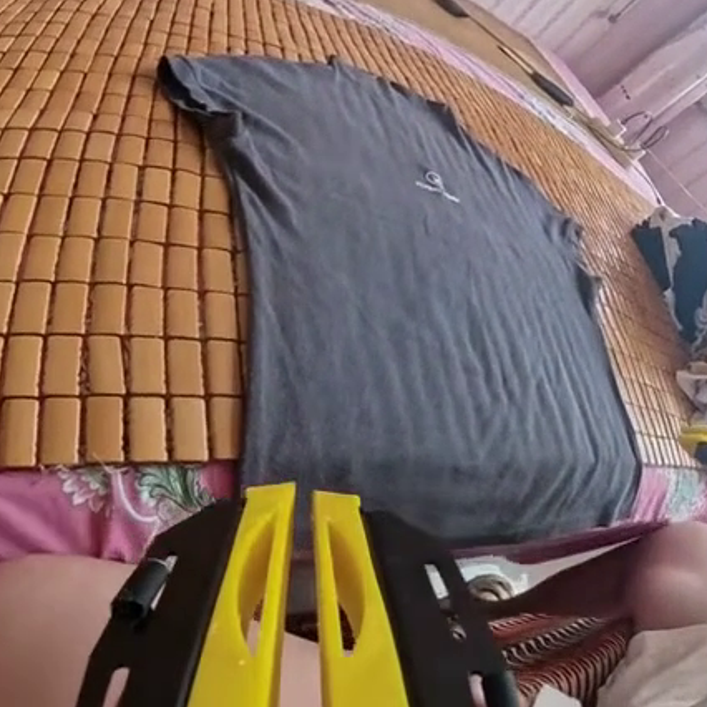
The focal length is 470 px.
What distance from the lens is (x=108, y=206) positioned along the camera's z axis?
308 mm

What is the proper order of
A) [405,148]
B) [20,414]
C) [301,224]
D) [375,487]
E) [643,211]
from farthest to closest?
1. [643,211]
2. [405,148]
3. [301,224]
4. [375,487]
5. [20,414]

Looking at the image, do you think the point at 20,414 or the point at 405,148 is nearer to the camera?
the point at 20,414

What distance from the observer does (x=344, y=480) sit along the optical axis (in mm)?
291

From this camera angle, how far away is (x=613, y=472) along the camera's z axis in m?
0.460

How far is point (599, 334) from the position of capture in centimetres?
58.2

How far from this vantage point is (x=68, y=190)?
0.300 meters

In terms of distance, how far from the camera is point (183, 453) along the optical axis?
244 millimetres

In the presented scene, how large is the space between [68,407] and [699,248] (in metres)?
1.030

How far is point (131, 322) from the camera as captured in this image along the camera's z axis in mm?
271

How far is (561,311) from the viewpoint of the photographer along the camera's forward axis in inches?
21.83

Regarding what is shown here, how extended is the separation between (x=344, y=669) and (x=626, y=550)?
66.9cm

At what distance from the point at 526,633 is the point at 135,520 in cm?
40.4

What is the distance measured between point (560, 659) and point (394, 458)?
0.242 m

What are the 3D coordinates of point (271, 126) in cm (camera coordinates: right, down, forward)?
(-7.5, -22.8, 44.5)

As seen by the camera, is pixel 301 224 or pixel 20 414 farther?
pixel 301 224

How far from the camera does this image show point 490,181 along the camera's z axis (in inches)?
25.70

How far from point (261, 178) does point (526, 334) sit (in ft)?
0.978

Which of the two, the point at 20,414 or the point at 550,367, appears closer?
the point at 20,414

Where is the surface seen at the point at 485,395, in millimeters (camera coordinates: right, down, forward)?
(113, 33, 394)

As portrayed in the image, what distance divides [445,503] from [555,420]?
0.540 feet

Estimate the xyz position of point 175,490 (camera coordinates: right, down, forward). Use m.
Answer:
(-0.101, 0.074, 0.243)

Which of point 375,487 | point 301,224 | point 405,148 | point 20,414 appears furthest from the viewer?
point 405,148
